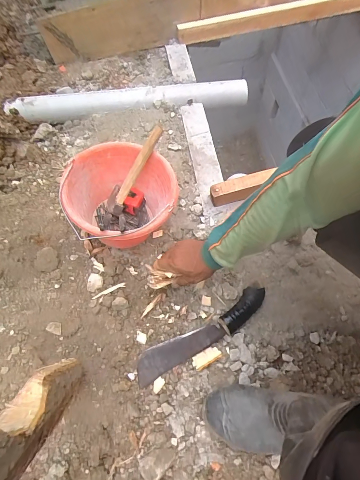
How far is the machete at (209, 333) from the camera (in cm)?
62.9
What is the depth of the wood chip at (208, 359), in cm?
62.6
